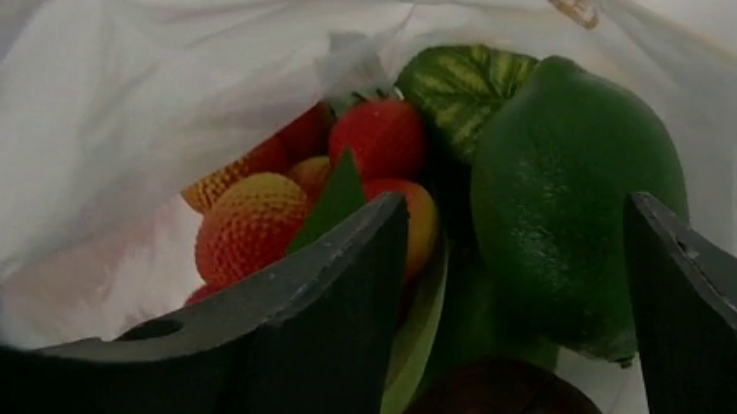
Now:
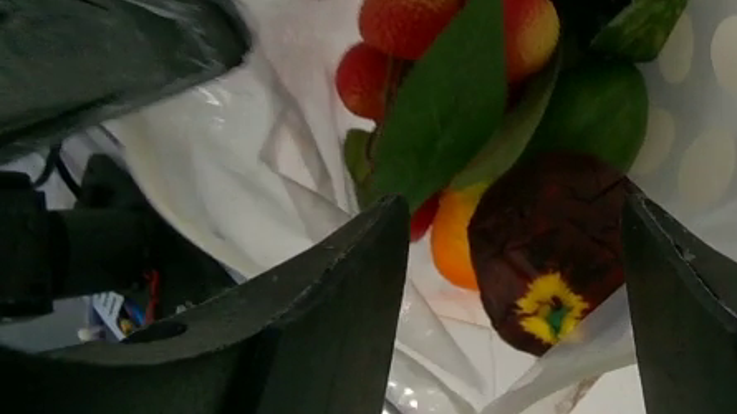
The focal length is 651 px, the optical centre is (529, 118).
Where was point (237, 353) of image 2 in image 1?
on the gripper
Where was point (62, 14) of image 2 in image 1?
moved
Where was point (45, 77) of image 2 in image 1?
moved
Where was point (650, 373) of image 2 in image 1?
on the gripper
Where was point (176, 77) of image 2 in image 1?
moved
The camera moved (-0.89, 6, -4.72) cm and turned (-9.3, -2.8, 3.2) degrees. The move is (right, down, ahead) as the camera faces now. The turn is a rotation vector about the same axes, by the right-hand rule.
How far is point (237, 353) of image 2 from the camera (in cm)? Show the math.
Match in image 1: it moves with the camera, so can't triangulate
Depth by eye: about 6.2 cm
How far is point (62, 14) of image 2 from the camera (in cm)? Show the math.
Match in image 1: it moved, so can't triangulate
Depth by eye: about 10.3 cm
